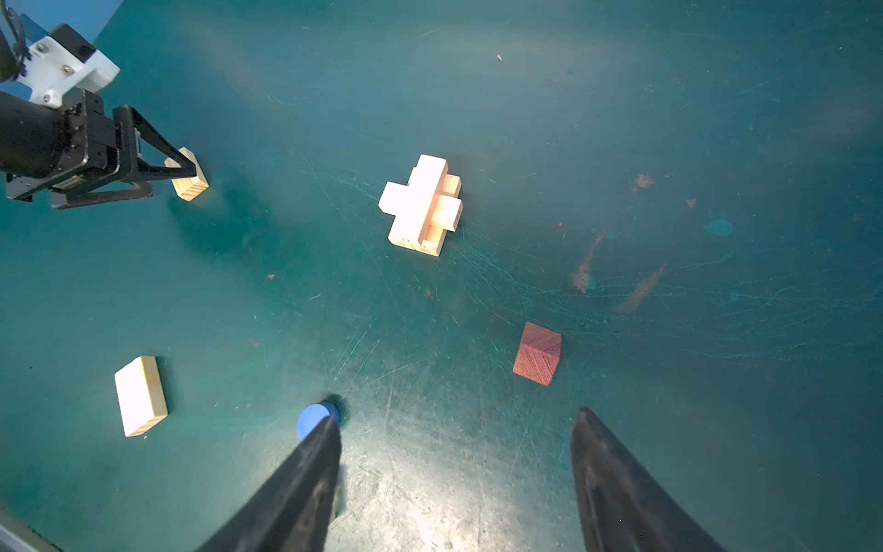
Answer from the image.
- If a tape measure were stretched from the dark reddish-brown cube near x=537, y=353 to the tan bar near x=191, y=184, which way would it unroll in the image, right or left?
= left
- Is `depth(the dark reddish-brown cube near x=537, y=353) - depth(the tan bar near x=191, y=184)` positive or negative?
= negative
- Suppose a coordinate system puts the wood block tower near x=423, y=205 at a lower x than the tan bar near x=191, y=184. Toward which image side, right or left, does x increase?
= left
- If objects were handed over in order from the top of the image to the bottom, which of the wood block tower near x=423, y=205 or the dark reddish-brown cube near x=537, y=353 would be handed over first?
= the wood block tower
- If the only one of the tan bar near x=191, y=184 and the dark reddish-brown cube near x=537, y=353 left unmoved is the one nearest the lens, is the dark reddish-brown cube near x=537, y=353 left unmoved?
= yes
